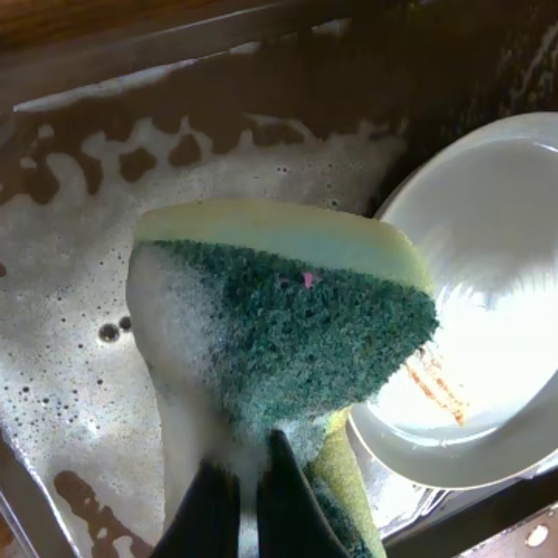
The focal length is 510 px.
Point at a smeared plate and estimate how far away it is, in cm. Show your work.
Location: (526, 211)
Opposite edges: (488, 484), (537, 114)
Size in pixels = sqrt((537 - 488)^2 + (484 - 114)^2) = 373 px
Real size: about 19.5 cm
Distance = focal length * real size / size in pixels = 510 * 19.5 / 373 = 26.7 cm
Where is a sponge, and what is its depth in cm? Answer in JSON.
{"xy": [281, 307], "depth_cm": 8.8}
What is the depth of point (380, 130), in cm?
21.3
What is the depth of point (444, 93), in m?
0.217
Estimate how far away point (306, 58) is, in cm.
19.6
